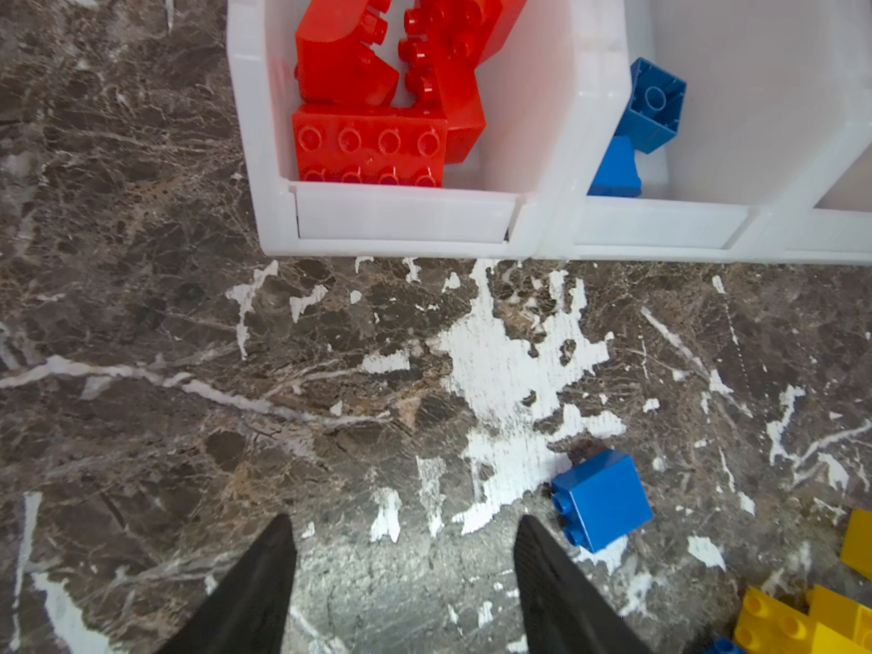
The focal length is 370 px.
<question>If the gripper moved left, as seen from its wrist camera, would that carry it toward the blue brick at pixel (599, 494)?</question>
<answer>no</answer>
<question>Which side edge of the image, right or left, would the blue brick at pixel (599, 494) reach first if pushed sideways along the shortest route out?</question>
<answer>right</answer>
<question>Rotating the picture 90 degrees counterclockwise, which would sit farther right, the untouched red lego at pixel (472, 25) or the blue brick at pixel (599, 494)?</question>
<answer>the blue brick</answer>
